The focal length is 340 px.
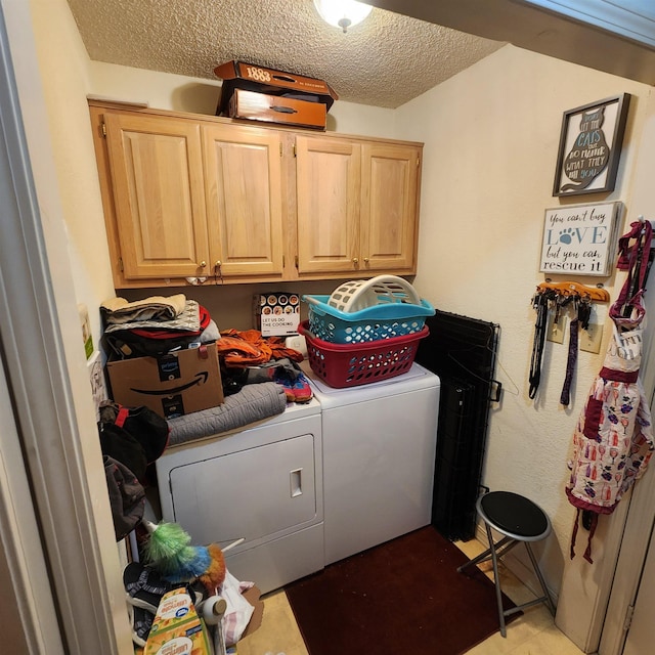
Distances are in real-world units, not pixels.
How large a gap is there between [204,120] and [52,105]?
2.38 feet

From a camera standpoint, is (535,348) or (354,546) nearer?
(535,348)

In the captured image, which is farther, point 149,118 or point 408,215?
point 408,215

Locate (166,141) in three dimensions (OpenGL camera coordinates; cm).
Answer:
(-72, 82, -153)

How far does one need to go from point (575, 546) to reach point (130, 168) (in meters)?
2.41

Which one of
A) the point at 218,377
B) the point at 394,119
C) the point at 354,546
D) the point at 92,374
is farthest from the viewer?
the point at 394,119

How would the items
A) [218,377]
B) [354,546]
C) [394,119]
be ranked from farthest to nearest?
[394,119] > [354,546] > [218,377]

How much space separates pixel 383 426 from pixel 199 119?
166cm

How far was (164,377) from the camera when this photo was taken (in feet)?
4.15

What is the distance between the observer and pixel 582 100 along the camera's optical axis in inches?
49.6

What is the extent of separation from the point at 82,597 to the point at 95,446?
0.23m

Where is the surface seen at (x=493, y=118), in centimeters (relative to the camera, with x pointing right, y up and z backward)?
(77, 97, -159)

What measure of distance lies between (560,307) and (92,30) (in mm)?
2174

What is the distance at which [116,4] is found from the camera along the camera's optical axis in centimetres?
122

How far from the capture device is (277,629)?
1.46 metres

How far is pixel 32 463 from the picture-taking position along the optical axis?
480 mm

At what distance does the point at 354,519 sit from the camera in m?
1.73

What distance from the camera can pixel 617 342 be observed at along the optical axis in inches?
42.9

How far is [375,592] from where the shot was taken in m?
1.62

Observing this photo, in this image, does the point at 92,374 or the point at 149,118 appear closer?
the point at 92,374

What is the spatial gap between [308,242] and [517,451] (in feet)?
4.86

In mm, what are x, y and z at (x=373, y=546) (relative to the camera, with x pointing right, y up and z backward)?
(243, -1167, -1839)

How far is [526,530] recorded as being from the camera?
1395 mm
